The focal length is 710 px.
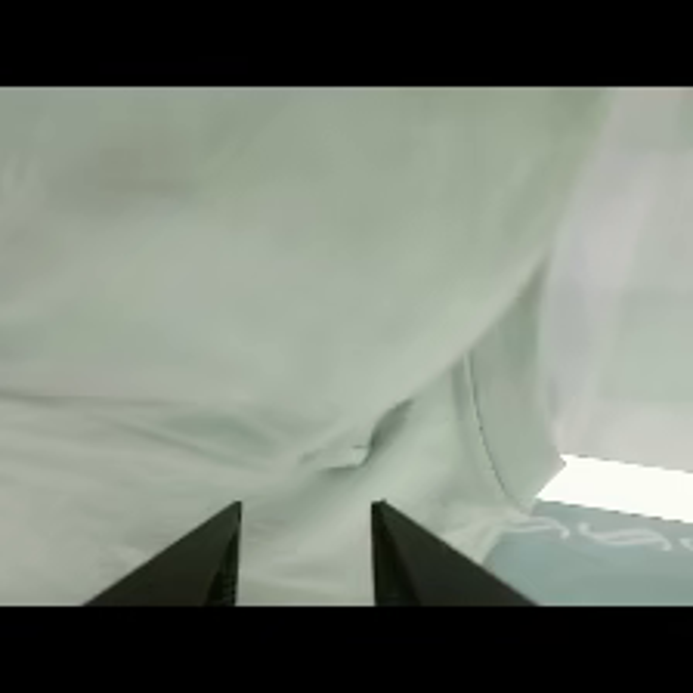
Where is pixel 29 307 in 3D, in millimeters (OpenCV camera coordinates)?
(-100, -29, 261)

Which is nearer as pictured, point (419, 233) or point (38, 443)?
point (419, 233)

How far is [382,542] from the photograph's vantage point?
0.180 m

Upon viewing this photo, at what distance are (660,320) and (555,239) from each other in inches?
1.71

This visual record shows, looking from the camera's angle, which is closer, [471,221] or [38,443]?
[471,221]

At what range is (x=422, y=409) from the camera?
0.257 meters

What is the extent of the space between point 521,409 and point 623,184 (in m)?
0.081

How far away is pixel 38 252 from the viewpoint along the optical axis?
0.249 metres

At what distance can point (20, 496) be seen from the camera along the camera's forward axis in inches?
12.32

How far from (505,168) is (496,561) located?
0.508 feet

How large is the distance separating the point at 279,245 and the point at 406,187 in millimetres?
45

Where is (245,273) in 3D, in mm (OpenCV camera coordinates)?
(-18, -38, 240)

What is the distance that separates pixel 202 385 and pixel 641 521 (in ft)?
0.561

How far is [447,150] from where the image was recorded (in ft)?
0.684

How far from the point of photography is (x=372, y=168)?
0.215 metres

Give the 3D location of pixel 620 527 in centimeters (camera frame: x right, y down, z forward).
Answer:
(11.9, 5.3, 26.6)

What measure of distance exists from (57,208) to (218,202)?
0.185 feet

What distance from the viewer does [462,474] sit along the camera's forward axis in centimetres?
26.6

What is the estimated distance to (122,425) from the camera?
11.09 inches

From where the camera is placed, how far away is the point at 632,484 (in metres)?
0.257

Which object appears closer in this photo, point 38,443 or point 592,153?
point 592,153
